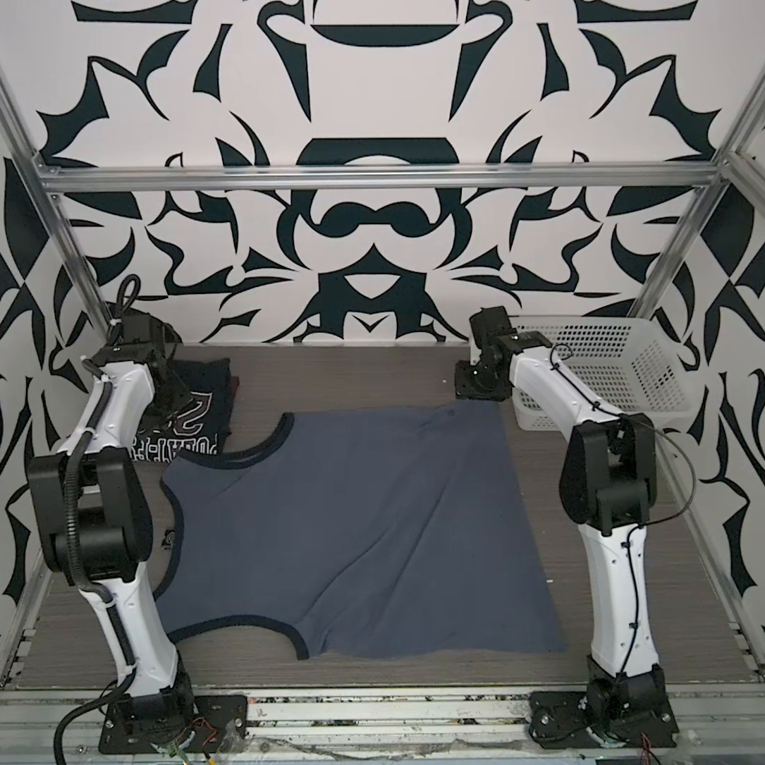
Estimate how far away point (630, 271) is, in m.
1.142
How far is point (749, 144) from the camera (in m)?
0.891
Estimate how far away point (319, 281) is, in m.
1.153
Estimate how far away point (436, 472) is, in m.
1.009
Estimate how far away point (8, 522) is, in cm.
89.9
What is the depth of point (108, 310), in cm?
119.9
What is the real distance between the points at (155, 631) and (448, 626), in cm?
43.5
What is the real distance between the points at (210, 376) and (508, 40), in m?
0.789
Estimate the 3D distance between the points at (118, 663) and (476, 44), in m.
0.974
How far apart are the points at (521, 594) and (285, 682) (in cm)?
39.6
